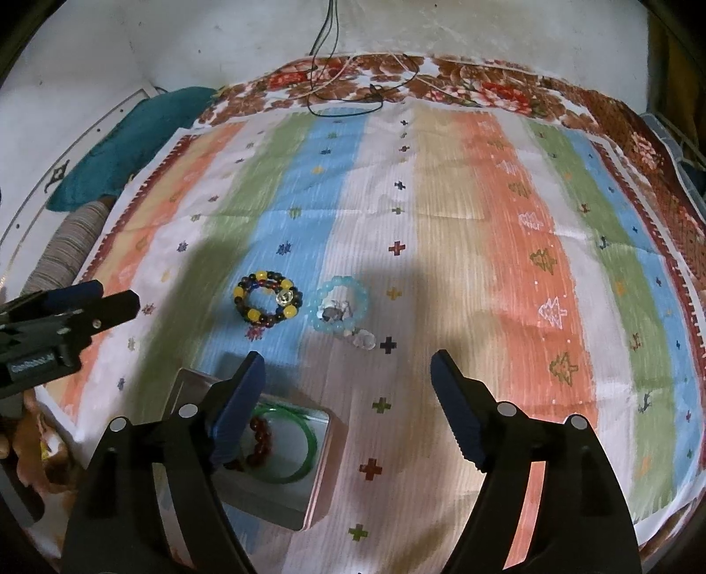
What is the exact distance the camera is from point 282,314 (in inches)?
11.05

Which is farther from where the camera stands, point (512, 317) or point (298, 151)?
point (298, 151)

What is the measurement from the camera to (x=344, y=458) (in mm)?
195

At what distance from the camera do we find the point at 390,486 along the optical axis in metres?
0.174

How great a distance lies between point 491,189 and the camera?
34.5 cm

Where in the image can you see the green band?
(314, 446)

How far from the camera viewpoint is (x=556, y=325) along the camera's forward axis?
233 mm

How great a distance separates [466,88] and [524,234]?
539 mm

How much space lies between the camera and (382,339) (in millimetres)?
252

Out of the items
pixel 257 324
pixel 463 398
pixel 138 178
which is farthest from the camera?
pixel 138 178

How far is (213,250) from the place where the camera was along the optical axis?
1.153ft

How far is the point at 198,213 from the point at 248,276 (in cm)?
20.8

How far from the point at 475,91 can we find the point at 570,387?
28.70 inches

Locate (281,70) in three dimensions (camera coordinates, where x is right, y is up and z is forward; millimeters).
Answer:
(-247, 764, 703)

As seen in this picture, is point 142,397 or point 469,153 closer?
point 142,397

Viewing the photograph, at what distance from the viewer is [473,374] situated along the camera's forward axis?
0.220 metres

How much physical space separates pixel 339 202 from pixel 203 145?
51.9cm

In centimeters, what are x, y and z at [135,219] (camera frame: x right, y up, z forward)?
(-48.9, 15.6, 45.4)
